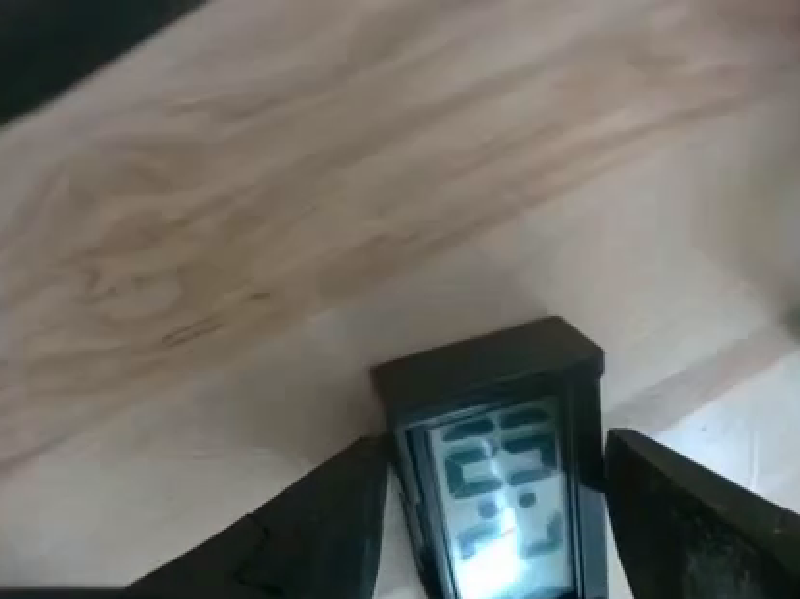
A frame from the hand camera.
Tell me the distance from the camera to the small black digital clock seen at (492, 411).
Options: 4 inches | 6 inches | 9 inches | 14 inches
4 inches
